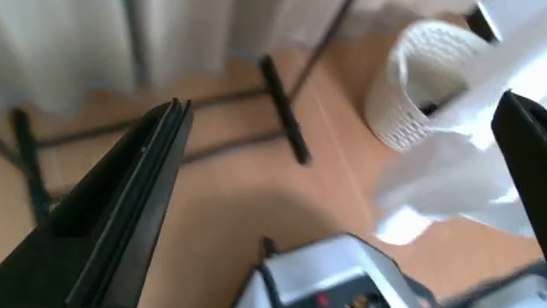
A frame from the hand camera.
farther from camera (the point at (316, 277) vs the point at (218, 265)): the point at (218, 265)
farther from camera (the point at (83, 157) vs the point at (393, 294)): the point at (83, 157)
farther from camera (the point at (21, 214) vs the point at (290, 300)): the point at (21, 214)
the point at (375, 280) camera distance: 104.3 cm
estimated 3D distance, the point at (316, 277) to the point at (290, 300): 8.3 cm
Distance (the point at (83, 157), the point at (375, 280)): 87.9 cm
